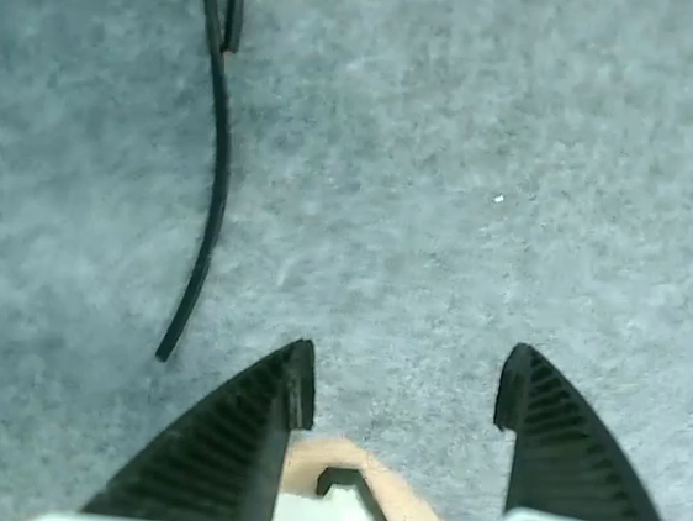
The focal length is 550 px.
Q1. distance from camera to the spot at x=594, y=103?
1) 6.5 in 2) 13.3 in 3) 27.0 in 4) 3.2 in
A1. 1

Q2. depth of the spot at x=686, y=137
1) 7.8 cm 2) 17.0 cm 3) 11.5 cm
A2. 2

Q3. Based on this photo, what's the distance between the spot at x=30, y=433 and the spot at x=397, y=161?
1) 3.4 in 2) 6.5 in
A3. 2

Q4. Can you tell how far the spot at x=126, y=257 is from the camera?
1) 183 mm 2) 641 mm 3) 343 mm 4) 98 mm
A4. 1

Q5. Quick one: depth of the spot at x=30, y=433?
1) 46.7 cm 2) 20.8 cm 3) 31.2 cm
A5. 2

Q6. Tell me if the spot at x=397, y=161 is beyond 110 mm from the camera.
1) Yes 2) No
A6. 1

